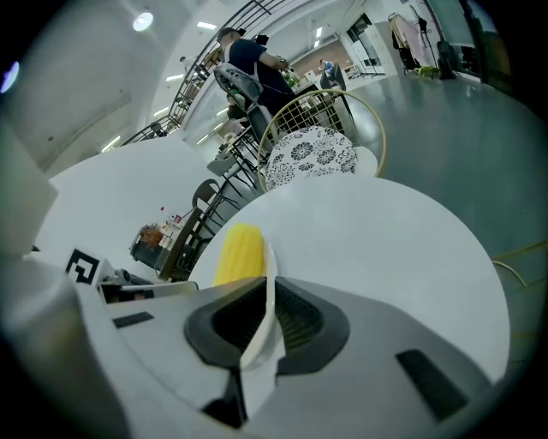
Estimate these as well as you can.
[request] Which is farther from the spot the photo was taken from, point [321, 161] or point [271, 230]?
[reply] point [321, 161]
[request] Check whether the distance from the camera to point [288, 176] exceeds 82 cm. (yes/no)
[reply] no
[request] How far off is point [170, 112] from whoever took this picture?
[reply] about 345.5 cm
[request] What is the direct line distance between point [288, 176] and point [346, 276]?
[reply] about 50.7 cm
[request] Which of point [182, 158] or point [301, 251] is the shorter distance from the camera?
[reply] point [301, 251]
[request] i need the depth for point [346, 276]
[reply] about 10.2 cm
